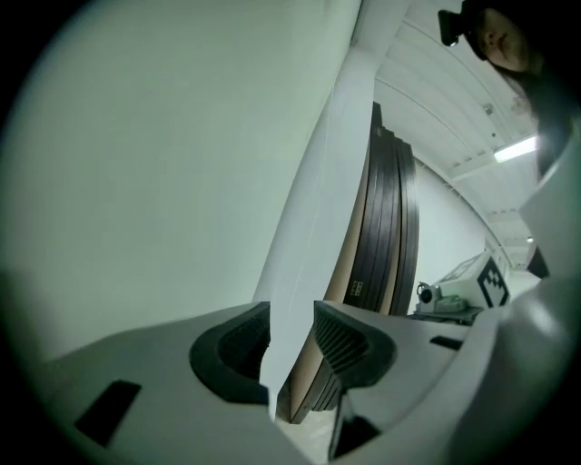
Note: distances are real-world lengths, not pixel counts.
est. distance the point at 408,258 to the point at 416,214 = 20.7 cm
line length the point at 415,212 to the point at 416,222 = 4.7 cm
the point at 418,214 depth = 50.5 cm
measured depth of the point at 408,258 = 50.1 cm
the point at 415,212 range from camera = 50.5 cm
